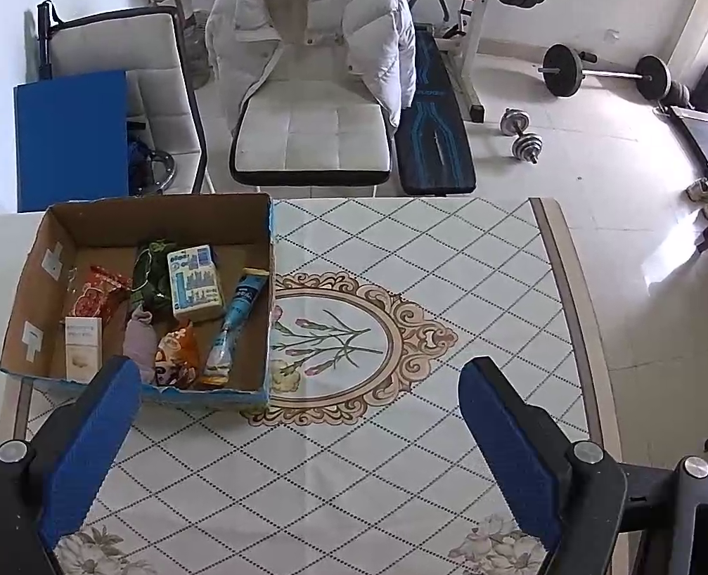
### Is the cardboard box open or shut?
Open at the top

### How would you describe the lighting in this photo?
Bright and mostly even

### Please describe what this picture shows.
Two dark gripper fingers with blue pads extend over a table with a patterned cloth, on which a cardboard box holds assorted small items, while chairs and exercise weights are visible in the background.

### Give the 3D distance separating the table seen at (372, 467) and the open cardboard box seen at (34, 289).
49.4cm

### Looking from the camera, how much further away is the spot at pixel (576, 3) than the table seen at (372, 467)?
128.5cm

